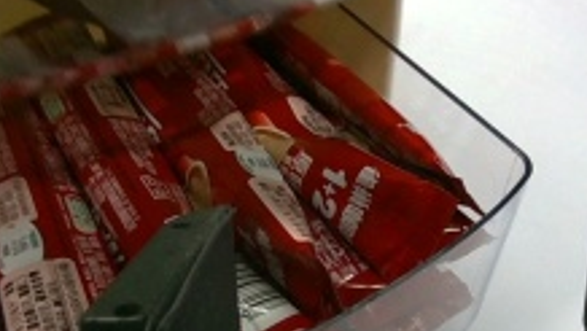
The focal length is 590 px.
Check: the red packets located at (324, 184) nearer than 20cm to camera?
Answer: Yes
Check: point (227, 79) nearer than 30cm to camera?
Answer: Yes
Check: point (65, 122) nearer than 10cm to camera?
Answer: No
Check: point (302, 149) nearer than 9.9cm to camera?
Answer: No
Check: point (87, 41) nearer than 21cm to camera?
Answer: Yes
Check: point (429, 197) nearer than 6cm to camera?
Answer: No
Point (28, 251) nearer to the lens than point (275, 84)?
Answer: Yes
